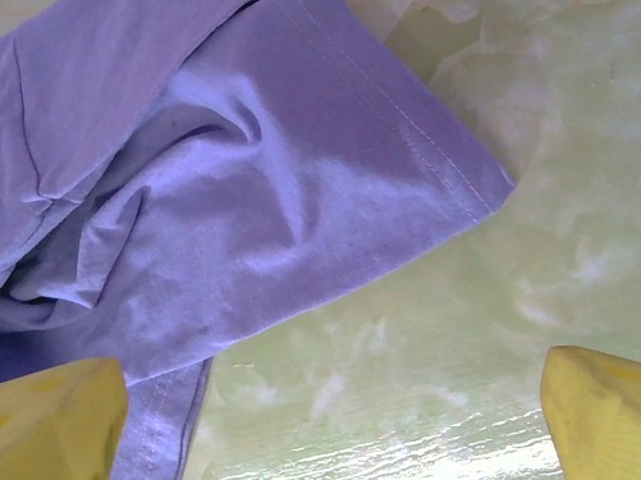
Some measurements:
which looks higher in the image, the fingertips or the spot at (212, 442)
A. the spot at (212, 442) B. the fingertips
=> B.
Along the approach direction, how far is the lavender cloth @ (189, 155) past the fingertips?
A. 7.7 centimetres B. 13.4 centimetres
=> B.
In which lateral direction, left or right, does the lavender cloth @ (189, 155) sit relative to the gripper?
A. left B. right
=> A.
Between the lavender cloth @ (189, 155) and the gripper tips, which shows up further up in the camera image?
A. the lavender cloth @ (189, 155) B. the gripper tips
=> A.
